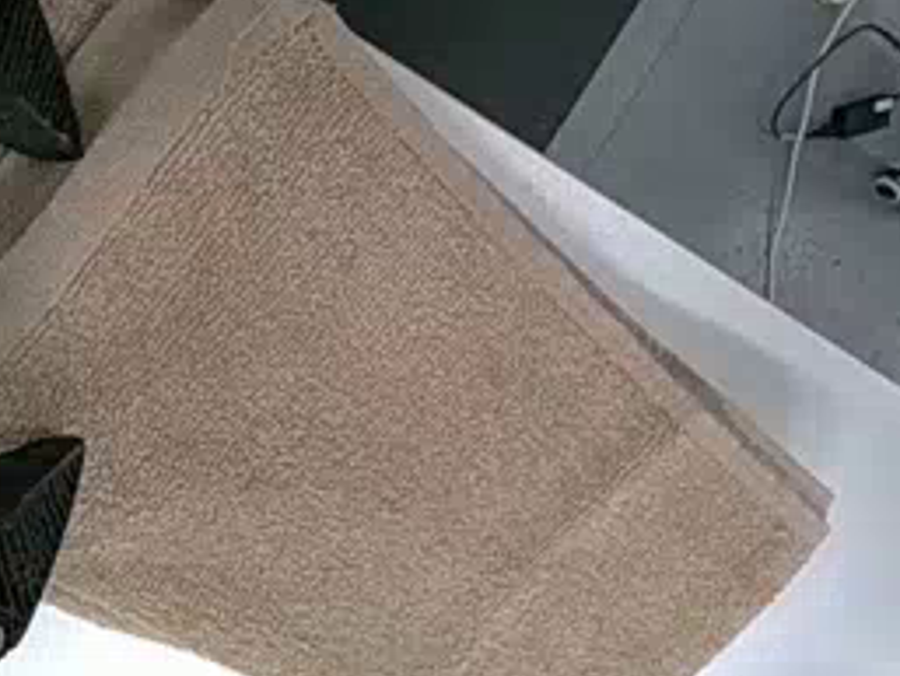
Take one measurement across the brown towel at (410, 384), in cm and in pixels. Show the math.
Physical span ≈ 16.5 cm
Edges: (161, 640), (545, 246)
Span in the image = √((545 - 161)² + (640 - 246)²) = 550 px
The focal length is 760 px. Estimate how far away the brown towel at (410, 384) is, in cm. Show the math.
Distance from the camera = focal length × physical span / span in the image = 760 × 16.5 / 550 = 22.8 cm
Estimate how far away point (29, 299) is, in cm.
18.3
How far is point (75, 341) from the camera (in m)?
0.193
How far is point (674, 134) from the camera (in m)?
1.173
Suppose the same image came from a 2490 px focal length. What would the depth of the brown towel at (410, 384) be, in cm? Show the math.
Distance from the camera = focal length × physical span / span in the image = 2490 × 16.5 / 550 = 74.7 cm
